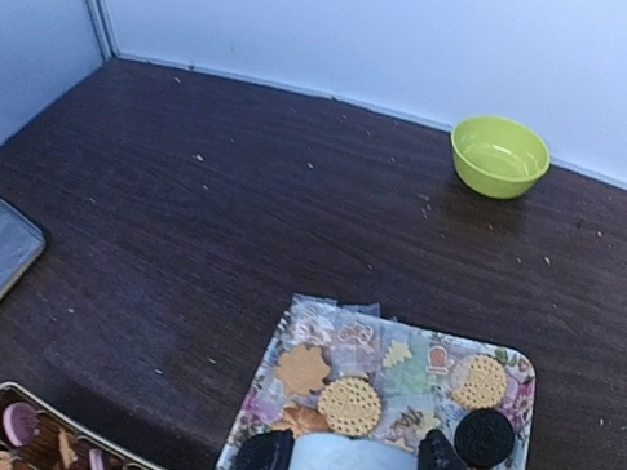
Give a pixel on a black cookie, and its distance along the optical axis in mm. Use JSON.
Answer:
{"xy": [486, 435], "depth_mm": 285}

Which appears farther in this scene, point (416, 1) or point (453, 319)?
point (416, 1)

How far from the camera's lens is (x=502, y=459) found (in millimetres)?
272

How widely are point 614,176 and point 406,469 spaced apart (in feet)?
1.878

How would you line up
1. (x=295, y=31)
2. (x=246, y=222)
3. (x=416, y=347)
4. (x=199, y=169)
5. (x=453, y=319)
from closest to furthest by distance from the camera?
(x=416, y=347), (x=453, y=319), (x=246, y=222), (x=199, y=169), (x=295, y=31)

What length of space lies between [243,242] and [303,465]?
1.200ft

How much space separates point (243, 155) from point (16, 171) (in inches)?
13.64

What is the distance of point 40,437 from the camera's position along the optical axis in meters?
0.269

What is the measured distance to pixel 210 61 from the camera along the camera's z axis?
683 mm

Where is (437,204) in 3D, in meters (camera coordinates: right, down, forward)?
(0.132, -0.032, 0.455)

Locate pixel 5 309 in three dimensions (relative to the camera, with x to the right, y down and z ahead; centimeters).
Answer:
(-32.9, 8.2, 38.6)

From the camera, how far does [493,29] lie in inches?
17.33

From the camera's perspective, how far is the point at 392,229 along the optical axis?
1.431 feet

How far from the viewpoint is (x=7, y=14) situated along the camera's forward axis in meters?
0.536

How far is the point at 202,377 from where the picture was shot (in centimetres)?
34.3

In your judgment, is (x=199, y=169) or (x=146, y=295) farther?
(x=199, y=169)

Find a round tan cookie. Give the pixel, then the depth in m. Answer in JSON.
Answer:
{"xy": [350, 404], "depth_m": 0.307}

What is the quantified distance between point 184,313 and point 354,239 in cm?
17.7

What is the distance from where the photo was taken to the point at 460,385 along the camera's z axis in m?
0.313
